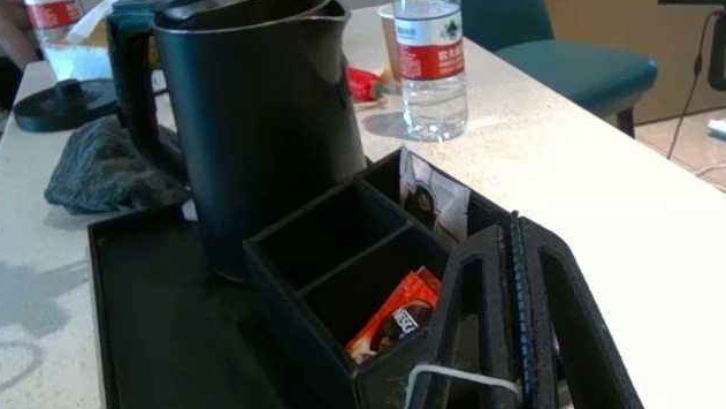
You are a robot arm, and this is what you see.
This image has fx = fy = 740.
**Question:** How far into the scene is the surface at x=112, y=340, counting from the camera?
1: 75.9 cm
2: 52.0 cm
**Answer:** 2

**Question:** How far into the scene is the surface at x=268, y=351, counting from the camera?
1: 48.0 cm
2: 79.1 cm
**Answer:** 1

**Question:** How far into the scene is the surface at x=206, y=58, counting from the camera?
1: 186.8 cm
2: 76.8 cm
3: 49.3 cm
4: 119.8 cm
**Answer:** 3

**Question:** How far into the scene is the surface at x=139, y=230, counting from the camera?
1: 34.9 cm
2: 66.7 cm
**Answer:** 2

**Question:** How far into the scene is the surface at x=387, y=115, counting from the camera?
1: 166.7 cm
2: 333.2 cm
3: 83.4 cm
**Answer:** 3

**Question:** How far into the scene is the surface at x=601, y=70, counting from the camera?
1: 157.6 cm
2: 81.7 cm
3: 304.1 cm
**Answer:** 1

